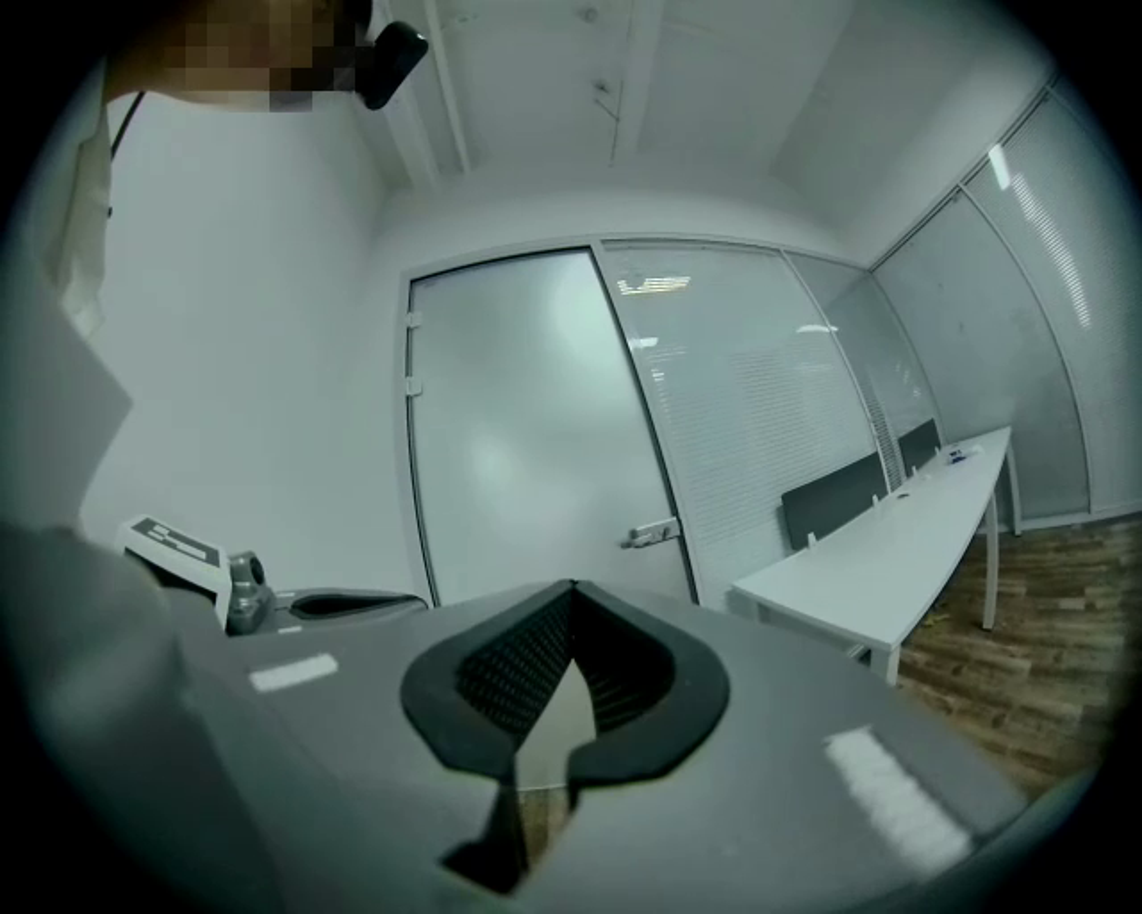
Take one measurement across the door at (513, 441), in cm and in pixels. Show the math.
Real size ≈ 86.4 cm
Edge pixels: (410, 459), (649, 418)
Size in pixels = √((649 − 410)² + (459 − 418)²) = 242 px
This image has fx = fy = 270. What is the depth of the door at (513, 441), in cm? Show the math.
Depth = focal length × real size ÷ size in pixels = 270 × 86.4 ÷ 242 = 96.4 cm
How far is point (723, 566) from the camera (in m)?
0.839
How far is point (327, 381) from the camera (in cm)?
76.7
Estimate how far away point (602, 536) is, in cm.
85.0
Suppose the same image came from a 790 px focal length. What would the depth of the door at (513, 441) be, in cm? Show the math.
Depth = focal length × real size ÷ size in pixels = 790 × 86.4 ÷ 242 = 282.0 cm
